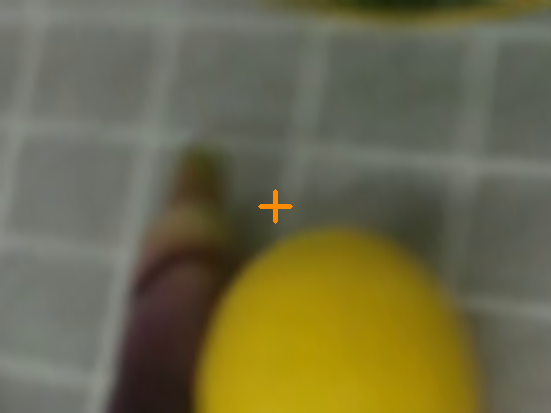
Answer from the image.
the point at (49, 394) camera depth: 339 mm
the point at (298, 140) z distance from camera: 341 mm
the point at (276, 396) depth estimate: 246 mm
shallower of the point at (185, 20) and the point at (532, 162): the point at (532, 162)
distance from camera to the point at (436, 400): 248 mm
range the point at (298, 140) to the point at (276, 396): 114 mm
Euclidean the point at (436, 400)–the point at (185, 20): 169 mm
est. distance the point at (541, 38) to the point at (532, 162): 37 mm
